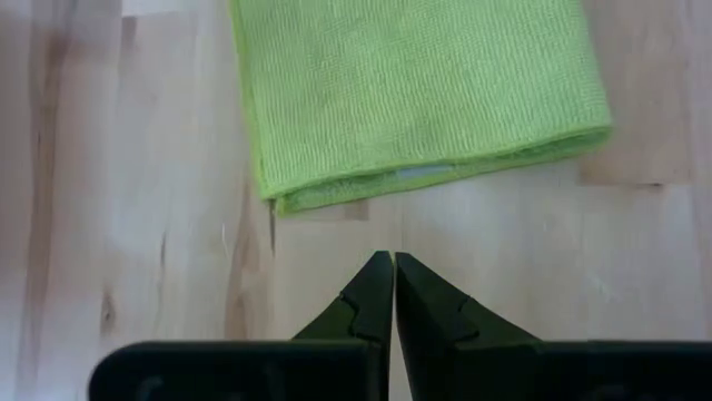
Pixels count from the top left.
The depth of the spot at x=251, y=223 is 174 millimetres.
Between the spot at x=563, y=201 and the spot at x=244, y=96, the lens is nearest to the spot at x=563, y=201.
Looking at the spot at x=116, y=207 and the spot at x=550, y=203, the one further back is the spot at x=116, y=207.
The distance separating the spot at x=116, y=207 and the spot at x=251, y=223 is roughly 74 millimetres.
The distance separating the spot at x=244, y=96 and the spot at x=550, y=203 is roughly 152 millimetres.
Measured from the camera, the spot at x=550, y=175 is 156 millimetres away.
